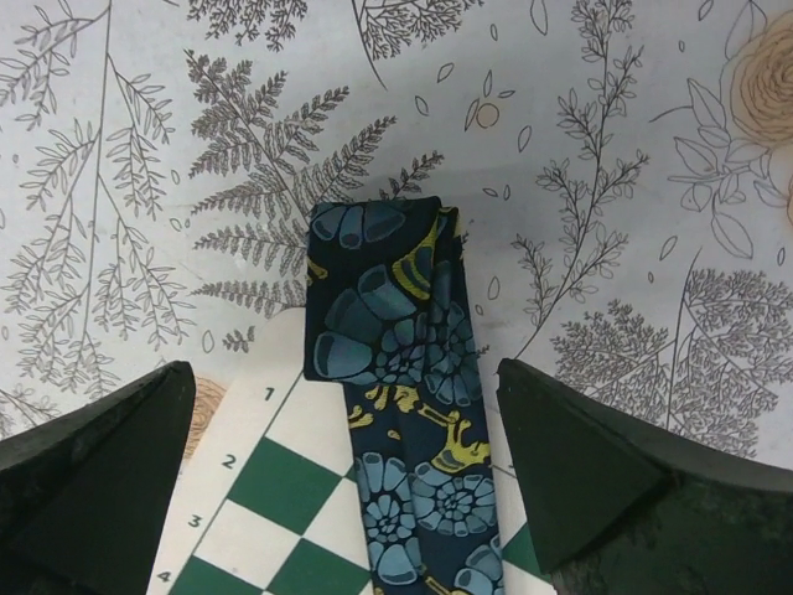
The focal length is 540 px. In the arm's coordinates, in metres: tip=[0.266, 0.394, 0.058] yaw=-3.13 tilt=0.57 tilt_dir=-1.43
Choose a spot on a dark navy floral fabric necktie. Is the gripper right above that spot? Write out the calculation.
Dark navy floral fabric necktie: at (390, 346)
Going straight down, the gripper lands at: (347, 355)
Error right in the picture ≈ 0.012 m
Error up in the picture ≈ 0.003 m
Picture right, in the arm's axes = (cos(yaw), sin(yaw)) = (cos(-3.13), sin(-3.13)) = (-1.000, -0.012)
Picture up, in the arm's axes = (-sin(yaw), cos(yaw)) = (0.012, -1.000)
Move = error right * picture right + error up * picture up = 0.012 * (-1.000, -0.012) + 0.003 * (0.012, -1.000) = (-0.012, -0.003) m
Target = tip + move = (0.266, 0.394) + (-0.012, -0.003) = (0.254, 0.391) m
Length of the move = sqrt((-0.012)^2 + (-0.003)^2) = 0.012 m
Lined up (within 0.02 m)? 0.012 < 0.02, so yes
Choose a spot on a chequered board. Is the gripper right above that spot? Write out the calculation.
Chequered board: at (263, 533)
Going straight down, the gripper lands at: (347, 355)
Error right in the picture ≈ -0.041 m
Error up in the picture ≈ -0.104 m
Picture right, in the arm's axes = (cos(yaw), sin(yaw)) = (cos(-3.13), sin(-3.13)) = (-1.000, -0.012)
Picture up, in the arm's axes = (-sin(yaw), cos(yaw)) = (0.012, -1.000)
Move = error right * picture right + error up * picture up = -0.041 * (-1.000, -0.012) + (-0.104) * (0.012, -1.000) = (0.040, 0.104) m
Target = tip + move = (0.266, 0.394) + (0.040, 0.104) = (0.306, 0.498) m
Length of the move = sqrt(0.040^2 + 0.104^2) = 0.111 m
Lined up (within 0.02 m)? 0.111 >= 0.02, so no
